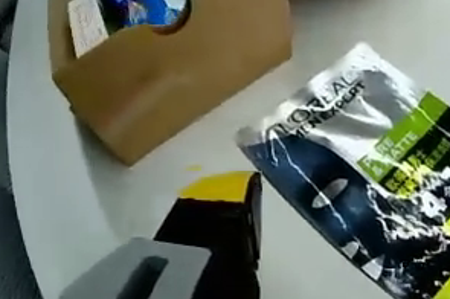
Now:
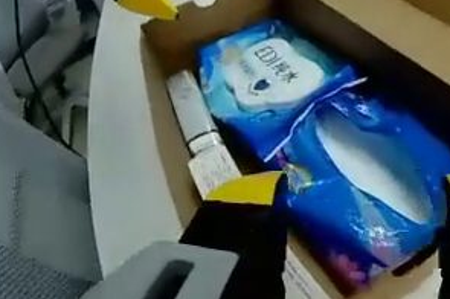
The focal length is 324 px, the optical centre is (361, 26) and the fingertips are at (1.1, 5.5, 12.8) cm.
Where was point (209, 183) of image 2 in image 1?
[79, 26]
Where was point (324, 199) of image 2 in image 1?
[150, 20]
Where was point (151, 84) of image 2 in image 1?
out of view
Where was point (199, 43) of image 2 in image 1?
out of view
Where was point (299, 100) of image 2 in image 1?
out of view
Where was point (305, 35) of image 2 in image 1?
out of view
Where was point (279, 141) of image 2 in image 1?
out of view
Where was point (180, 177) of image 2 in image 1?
[59, 23]
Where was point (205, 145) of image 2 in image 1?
[84, 3]
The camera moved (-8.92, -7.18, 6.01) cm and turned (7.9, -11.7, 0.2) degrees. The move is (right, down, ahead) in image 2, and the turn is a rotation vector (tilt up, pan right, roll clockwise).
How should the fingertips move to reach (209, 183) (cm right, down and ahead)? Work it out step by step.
Match in image 1: (79, 26)
Lens distortion: too large to triangulate
Depth by eye ≈ 15.1 cm
Right of the camera ≈ -8.5 cm
Down from the camera ≈ 8.8 cm
Offset = (right, down, depth) - fingertips = (-8.5, 8.8, 15.1) - (1.1, 5.5, 12.8) = (-9.6, 3.3, 2.3) cm
If I closed now, would that point be between the fingertips? no
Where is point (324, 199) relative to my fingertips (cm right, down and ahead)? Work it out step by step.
Match in image 1: (150, 20)
Lens distortion: too large to triangulate
Depth by eye ≈ 15.7 cm
Right of the camera ≈ -2.0 cm
Down from the camera ≈ 9.4 cm
Offset = (right, down, depth) - fingertips = (-2.0, 9.4, 15.7) - (1.1, 5.5, 12.8) = (-3.1, 3.9, 2.9) cm
If I closed now, would that point be between the fingertips? no
